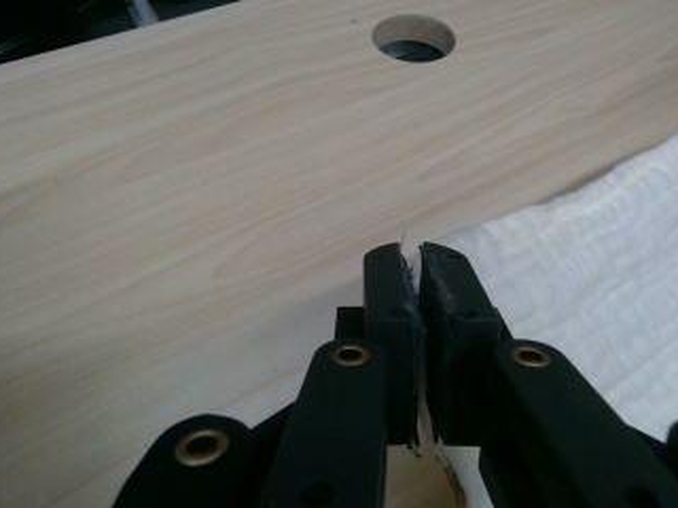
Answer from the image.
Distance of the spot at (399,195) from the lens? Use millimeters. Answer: 204 mm
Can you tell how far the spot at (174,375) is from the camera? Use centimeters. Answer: 16.3 cm
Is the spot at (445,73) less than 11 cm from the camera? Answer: no
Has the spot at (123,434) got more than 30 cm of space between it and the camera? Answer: no
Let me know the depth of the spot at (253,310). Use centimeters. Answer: 17.6 cm
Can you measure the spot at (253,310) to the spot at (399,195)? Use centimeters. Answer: 8.1 cm
